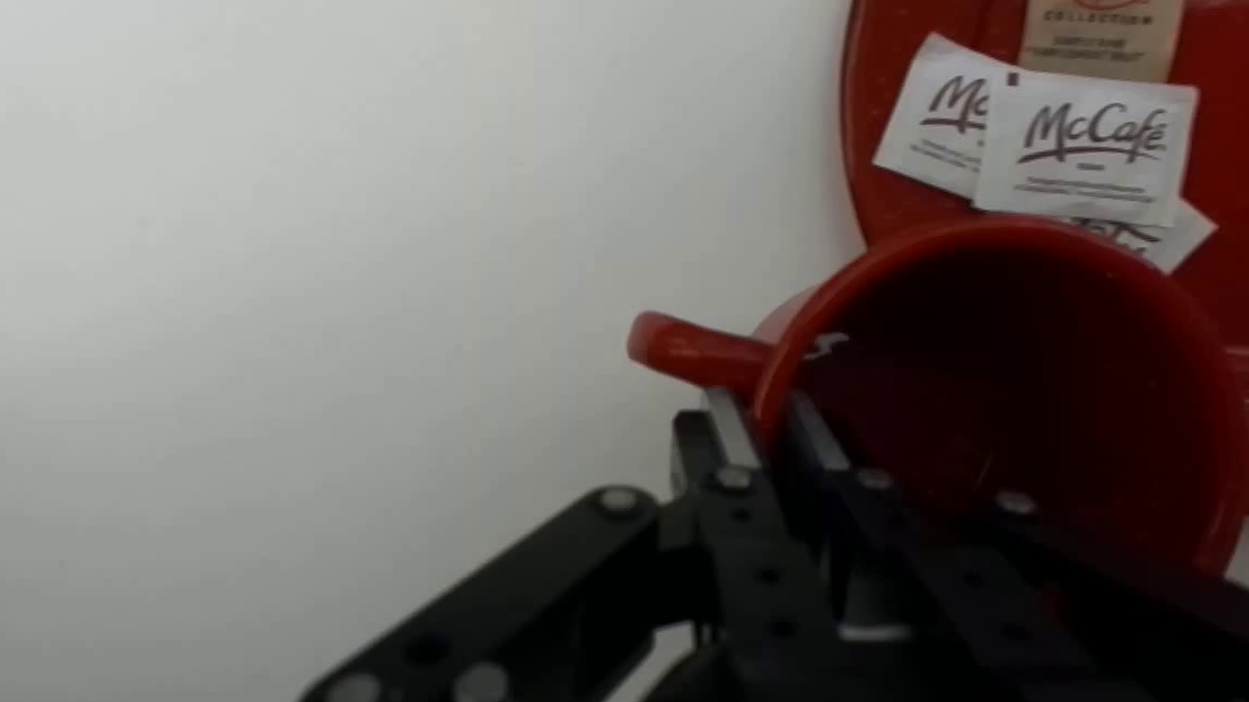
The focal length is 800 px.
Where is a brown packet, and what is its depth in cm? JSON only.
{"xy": [1104, 31], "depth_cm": 23.9}
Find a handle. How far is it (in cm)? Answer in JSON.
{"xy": [687, 341], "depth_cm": 17.1}
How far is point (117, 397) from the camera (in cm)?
32.2
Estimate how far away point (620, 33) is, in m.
0.27
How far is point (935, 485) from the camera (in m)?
0.22
